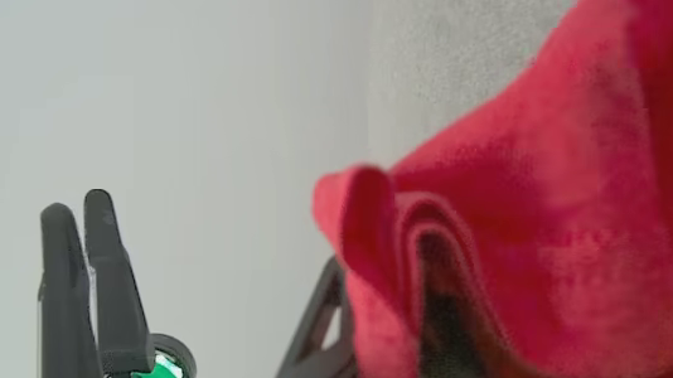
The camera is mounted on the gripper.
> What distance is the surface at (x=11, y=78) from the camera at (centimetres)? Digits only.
73.0
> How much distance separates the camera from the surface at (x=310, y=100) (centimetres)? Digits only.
77.6
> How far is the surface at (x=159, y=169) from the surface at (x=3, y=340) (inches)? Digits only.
10.9
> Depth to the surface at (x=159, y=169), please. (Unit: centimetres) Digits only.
75.6
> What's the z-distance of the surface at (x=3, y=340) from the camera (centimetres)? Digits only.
74.2
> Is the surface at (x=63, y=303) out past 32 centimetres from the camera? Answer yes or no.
no
